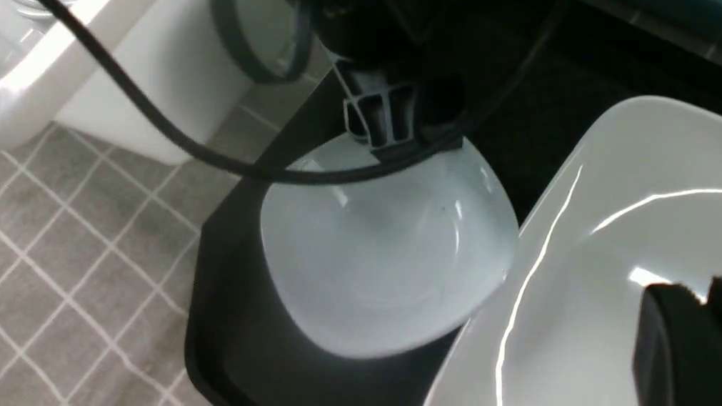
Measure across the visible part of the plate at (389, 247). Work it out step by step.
Physical size: about 13.4 cm
Edge pixels: (274, 283), (517, 226)
Size in the image = sqrt((517 - 274)^2 + (283 - 226)^2) = 250 px
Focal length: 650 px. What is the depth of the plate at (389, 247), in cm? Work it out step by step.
Distance = focal length * physical size / size in the image = 650 * 13.4 / 250 = 34.8 cm
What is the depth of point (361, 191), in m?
0.361
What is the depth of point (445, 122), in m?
0.290
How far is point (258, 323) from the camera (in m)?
0.362
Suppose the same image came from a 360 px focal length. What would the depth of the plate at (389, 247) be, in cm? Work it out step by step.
Distance = focal length * physical size / size in the image = 360 * 13.4 / 250 = 19.3 cm
